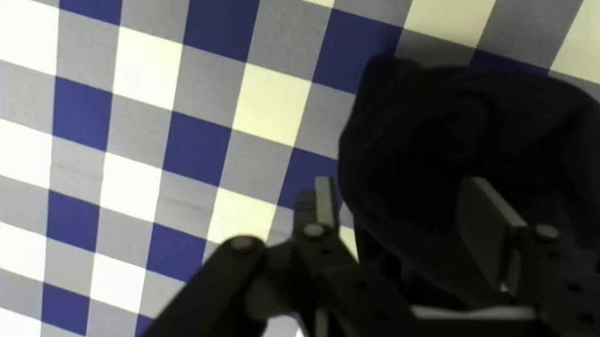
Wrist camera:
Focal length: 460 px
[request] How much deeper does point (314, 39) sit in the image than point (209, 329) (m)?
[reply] Approximately 0.173 m.
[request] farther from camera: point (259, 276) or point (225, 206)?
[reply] Looks like point (225, 206).
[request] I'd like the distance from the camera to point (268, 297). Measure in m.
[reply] About 0.115 m.
